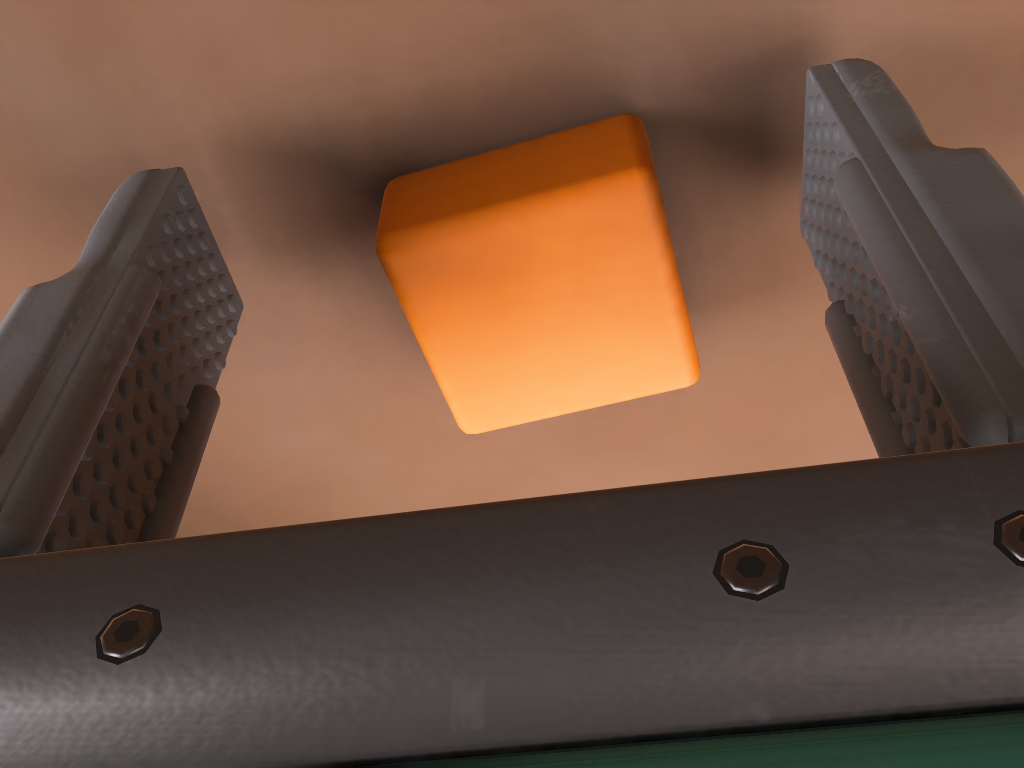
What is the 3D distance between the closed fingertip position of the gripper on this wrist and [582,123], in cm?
1.9

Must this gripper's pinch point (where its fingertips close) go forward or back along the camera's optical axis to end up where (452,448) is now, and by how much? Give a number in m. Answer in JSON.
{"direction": "forward", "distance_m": 0.055}

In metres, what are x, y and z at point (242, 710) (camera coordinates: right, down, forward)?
(-0.017, 0.021, 0.060)

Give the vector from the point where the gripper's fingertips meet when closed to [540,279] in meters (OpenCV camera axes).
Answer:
(0.007, 0.013, -0.002)

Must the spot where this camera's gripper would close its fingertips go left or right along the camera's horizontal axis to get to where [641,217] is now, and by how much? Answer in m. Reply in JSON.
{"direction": "right", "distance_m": 0.021}

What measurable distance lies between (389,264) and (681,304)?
48 mm

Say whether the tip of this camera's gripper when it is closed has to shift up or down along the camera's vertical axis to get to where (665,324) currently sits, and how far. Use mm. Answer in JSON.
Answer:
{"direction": "down", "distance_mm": 20}

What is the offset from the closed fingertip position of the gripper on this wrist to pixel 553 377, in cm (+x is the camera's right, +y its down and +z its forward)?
(0.9, 2.9, 1.2)

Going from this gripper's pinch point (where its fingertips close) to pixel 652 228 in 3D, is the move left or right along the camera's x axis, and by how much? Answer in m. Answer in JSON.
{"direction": "right", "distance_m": 0.023}

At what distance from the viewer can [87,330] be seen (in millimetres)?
115

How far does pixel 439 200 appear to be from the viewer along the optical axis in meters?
0.15

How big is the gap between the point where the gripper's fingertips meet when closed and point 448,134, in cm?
1.5

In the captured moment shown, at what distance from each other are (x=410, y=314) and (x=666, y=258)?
0.04 metres

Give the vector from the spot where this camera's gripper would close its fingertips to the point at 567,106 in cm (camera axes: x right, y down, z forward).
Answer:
(1.1, -1.5, 0.2)

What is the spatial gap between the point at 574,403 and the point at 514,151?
0.04 metres

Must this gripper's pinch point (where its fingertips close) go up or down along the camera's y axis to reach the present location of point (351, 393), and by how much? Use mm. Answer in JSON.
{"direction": "down", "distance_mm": 32}

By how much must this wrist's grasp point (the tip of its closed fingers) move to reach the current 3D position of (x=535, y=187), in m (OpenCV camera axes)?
(0.006, 0.000, -0.008)

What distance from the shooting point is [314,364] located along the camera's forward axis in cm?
18.9

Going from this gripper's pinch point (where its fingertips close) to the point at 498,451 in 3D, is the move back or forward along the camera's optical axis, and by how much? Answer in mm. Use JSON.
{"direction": "forward", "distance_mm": 55}

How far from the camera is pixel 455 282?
14.9 cm
